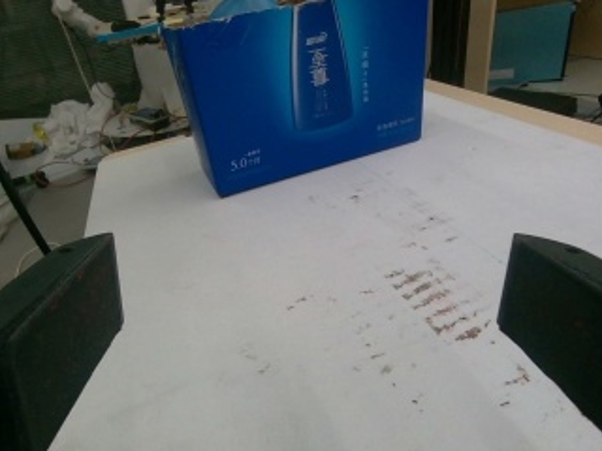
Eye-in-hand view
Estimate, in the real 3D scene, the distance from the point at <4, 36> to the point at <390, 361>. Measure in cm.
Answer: About 374.2 cm.
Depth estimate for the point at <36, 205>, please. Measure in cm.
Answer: About 216.9 cm.
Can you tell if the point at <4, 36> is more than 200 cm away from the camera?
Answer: Yes.
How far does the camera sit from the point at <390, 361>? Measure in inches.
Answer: About 9.1 in.
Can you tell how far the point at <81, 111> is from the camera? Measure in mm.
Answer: About 2830 mm.
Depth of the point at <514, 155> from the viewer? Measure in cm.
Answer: About 42.9 cm.
